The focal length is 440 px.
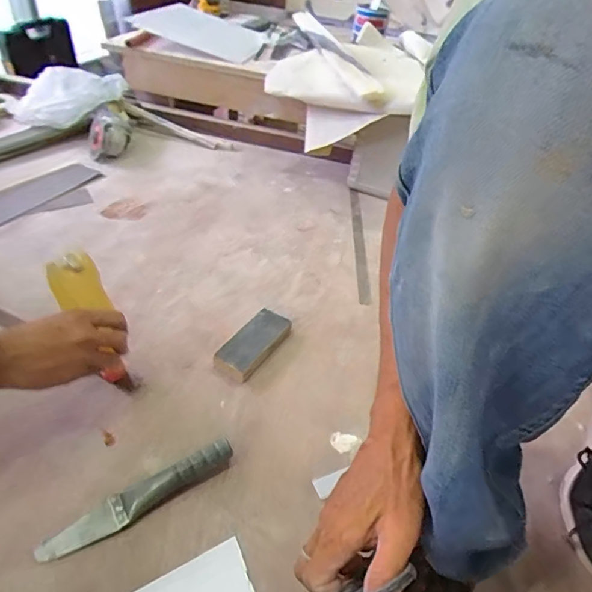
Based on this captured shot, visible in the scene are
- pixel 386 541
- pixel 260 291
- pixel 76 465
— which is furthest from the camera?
pixel 260 291

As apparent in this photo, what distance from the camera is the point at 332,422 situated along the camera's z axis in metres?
0.566

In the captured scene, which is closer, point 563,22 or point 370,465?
point 563,22

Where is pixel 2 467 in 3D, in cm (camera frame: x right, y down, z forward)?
(-32.4, 18.9, 48.5)

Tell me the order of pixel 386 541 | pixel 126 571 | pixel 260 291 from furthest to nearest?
pixel 260 291, pixel 126 571, pixel 386 541

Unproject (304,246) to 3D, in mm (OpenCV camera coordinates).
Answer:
(17, -97, 863)

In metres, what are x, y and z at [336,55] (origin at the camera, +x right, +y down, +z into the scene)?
(0.103, -0.617, 1.129)

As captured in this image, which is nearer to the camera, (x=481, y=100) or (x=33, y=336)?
(x=481, y=100)

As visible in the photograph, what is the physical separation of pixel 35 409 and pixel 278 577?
0.346 meters

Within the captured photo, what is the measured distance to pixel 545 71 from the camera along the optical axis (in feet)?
0.451

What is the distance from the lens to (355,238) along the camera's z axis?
0.898 metres

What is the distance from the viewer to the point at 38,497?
1.533 feet

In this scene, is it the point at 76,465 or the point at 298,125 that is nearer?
the point at 76,465

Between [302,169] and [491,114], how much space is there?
998mm

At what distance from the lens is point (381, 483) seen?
1.035 ft

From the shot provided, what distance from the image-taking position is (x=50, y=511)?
18.04 inches

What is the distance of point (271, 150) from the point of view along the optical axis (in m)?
1.181

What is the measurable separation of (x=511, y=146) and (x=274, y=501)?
450 millimetres

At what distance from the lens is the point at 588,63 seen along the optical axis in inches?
5.15

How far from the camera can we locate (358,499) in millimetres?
318

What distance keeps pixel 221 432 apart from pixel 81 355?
0.187m

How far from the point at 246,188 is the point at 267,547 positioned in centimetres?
76.0

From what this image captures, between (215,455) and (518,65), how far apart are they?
0.461 meters
